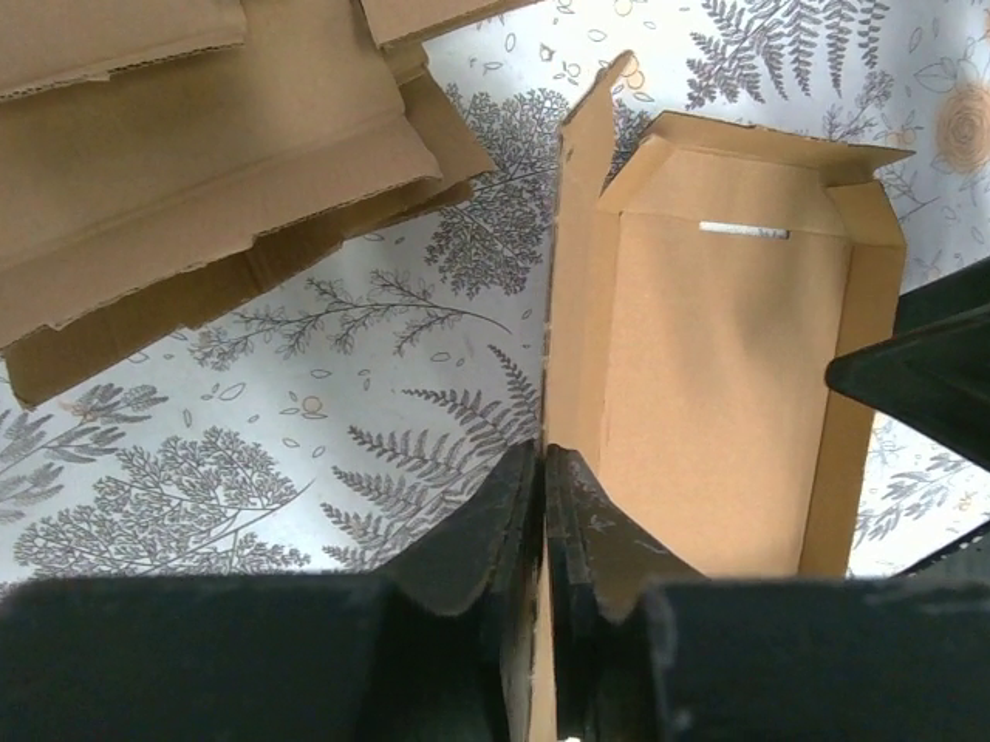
my fingertips and the plain brown cardboard paper box @ (88, 189): how far apart?
(A) 12.5 centimeters
(B) 5.2 centimeters
(C) 8.1 centimeters
(D) 19.4 centimeters
=> D
Q: lateral offset of the carton @ (730, 254) from the end effector's fingertips.
(A) left 8.8 centimeters
(B) right 8.8 centimeters
=> B
Determine if the end effector, advanced 9 centimeters along its pointing direction, would still be short of the carton @ (730, 254).
(A) Yes
(B) No
=> A
